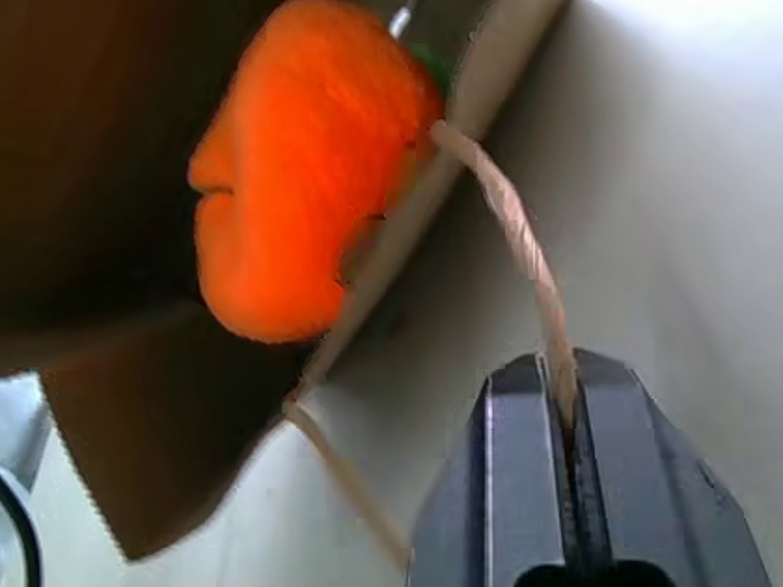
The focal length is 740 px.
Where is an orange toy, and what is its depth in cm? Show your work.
Position in the image: (310, 161)
Edge pixels: (215, 317), (383, 24)
Span in pixels = √((383 - 215)² + (317 - 24)²) = 338 px
Physical span ≈ 8.8 cm
Distance = focal length · physical span / span in pixels = 740 · 8.8 / 338 = 19.3 cm
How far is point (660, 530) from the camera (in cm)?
6.2
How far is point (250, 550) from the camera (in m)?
0.284
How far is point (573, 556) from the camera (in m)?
0.063
